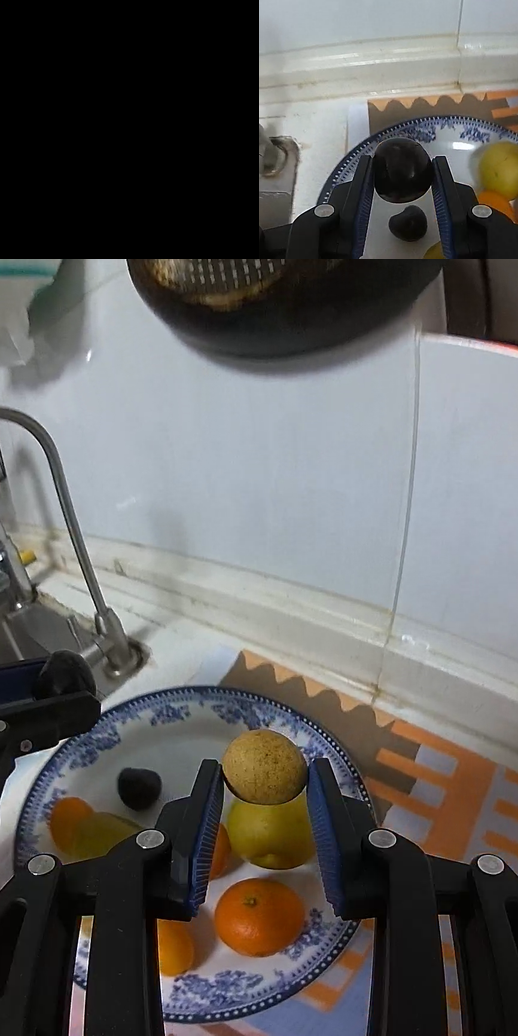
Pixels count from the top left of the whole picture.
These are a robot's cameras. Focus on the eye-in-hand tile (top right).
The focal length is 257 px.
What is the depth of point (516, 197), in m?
0.17
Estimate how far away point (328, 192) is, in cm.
18.9
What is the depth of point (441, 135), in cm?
23.8
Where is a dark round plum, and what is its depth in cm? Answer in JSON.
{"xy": [402, 169], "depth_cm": 10.3}
